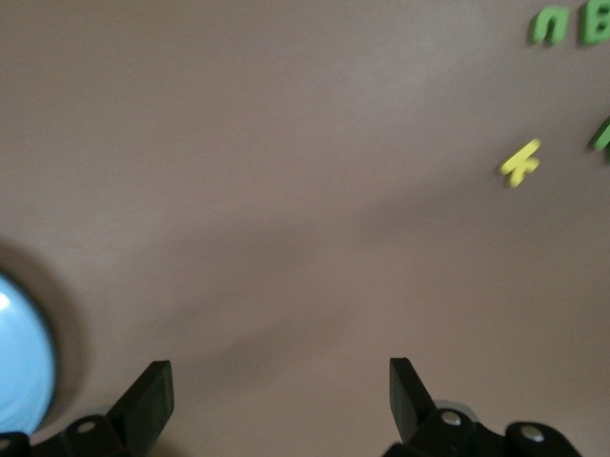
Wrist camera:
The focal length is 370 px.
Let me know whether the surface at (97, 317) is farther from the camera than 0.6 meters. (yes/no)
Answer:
no
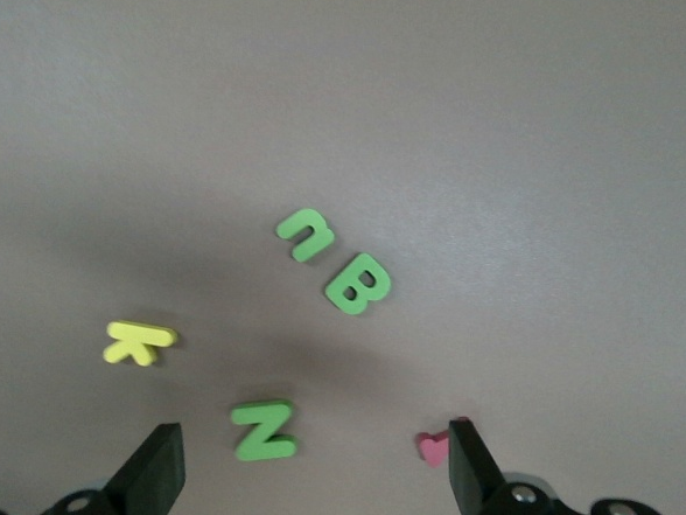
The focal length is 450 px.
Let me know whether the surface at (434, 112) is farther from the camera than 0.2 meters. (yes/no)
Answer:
yes
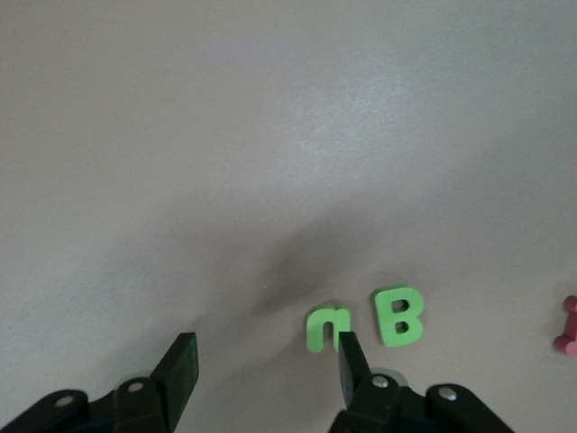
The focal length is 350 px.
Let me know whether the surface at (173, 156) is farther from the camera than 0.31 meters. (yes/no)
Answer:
no
